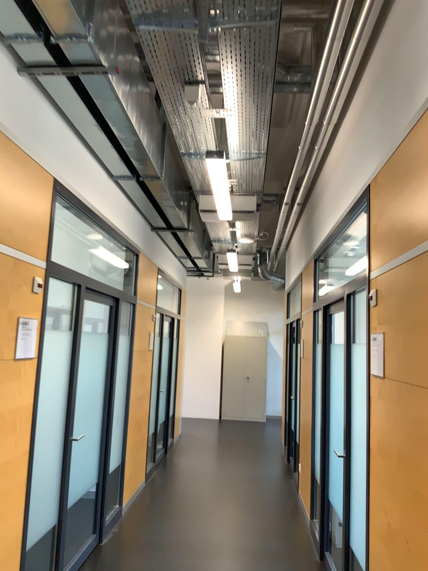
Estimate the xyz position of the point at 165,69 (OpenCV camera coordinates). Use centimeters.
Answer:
(-28, -123, 279)

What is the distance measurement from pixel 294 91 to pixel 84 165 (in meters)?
1.81

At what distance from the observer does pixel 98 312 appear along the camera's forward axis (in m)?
3.80

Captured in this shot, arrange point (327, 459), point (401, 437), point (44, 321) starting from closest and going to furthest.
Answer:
point (401, 437), point (44, 321), point (327, 459)

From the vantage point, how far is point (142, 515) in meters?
4.56

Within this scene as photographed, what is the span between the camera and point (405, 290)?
2.02 metres

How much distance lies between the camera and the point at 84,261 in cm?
341

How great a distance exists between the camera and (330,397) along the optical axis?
3.86m

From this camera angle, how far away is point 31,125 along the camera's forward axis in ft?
8.00

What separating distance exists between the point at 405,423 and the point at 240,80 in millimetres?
2034

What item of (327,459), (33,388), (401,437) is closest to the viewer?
(401,437)

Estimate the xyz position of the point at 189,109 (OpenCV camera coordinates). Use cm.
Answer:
(-15, -108, 304)

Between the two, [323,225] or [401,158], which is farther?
[323,225]

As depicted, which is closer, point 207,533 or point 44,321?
point 44,321

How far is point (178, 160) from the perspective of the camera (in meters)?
4.22

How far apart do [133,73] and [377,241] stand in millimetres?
1571

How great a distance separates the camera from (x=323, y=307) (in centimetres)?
409

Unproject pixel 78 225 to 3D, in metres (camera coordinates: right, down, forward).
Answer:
(-0.93, -0.37, 3.27)

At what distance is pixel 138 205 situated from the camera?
4613 mm

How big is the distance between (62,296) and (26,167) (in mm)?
909

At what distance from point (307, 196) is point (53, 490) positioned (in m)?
3.48

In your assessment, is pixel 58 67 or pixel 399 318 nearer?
pixel 399 318

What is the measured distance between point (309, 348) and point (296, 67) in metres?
2.46
